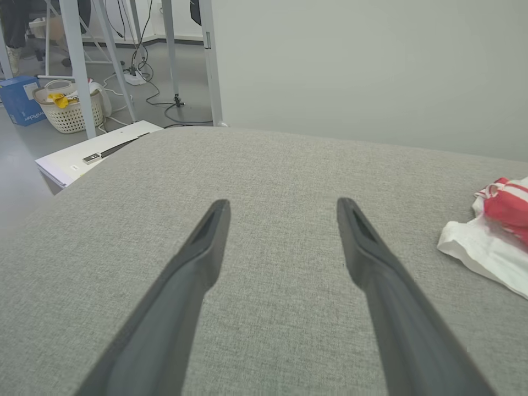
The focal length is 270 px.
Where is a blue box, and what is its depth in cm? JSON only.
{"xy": [15, 88], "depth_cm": 106.0}
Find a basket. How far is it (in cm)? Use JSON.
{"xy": [66, 120], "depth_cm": 103.6}
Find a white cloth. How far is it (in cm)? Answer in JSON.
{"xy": [477, 242], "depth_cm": 19.7}
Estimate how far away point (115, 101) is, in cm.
134.8
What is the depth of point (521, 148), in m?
0.508
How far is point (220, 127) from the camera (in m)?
0.422
